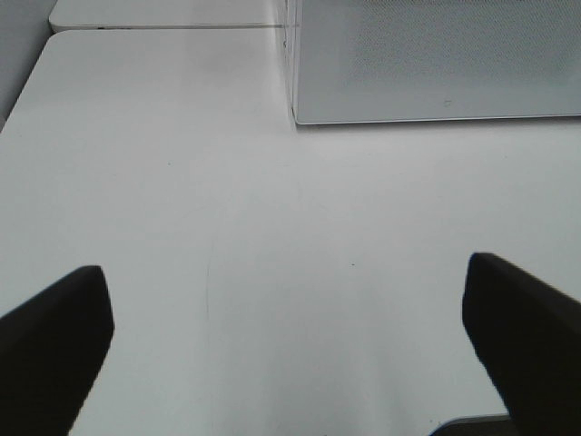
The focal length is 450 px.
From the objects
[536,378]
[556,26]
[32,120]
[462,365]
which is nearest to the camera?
[536,378]

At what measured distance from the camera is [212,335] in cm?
37.6

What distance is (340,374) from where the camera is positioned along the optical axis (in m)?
0.357

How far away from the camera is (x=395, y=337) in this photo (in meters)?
0.378

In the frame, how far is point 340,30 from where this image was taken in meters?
0.450

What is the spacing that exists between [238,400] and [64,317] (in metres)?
0.276

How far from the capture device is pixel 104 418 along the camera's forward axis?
1.093 feet

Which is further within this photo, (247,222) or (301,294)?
(247,222)

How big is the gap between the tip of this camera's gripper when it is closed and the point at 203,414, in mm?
259

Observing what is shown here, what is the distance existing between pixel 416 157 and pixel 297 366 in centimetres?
28.0

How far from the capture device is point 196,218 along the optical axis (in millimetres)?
456

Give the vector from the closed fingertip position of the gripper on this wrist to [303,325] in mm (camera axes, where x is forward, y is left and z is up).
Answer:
(262, -13, -77)

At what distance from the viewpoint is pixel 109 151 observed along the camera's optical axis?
1.697ft

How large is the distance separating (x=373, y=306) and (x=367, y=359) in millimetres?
48

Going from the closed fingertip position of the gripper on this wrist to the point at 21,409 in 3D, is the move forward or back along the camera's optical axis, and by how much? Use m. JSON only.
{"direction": "back", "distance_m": 0.037}

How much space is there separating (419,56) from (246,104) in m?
0.219

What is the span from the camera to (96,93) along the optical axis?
586 mm

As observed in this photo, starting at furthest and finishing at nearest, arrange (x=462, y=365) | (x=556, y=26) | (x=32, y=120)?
(x=32, y=120) > (x=556, y=26) > (x=462, y=365)

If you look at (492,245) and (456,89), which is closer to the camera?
(492,245)

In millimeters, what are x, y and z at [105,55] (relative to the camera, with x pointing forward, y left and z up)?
(642, 260, 202)

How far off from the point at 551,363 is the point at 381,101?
0.460 m

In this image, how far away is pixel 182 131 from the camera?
54.2 cm

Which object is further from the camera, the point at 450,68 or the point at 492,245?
the point at 450,68

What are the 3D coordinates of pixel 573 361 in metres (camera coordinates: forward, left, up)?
(0.081, -0.051, -0.029)

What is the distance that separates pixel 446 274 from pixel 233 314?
0.650 ft

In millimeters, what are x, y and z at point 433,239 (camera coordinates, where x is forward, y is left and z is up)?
(445, -143, -41)

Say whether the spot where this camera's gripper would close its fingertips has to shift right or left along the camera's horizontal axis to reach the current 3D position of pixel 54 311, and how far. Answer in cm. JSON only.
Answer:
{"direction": "left", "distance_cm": 4.9}
